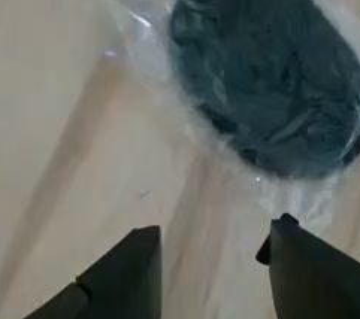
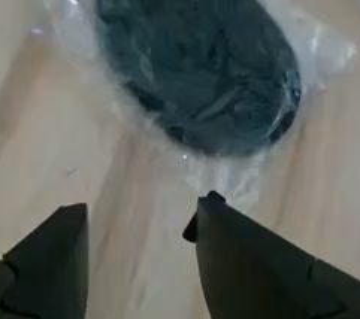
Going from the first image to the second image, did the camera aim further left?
No.

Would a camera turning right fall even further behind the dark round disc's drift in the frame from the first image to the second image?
Yes.

